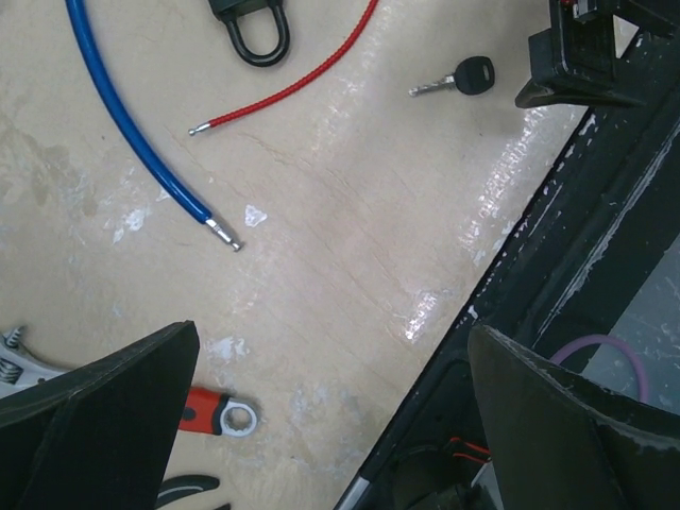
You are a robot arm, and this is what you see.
the small key sideways correction: Right by 9.5 centimeters.
the small key depth (from camera): 33.6 centimeters.
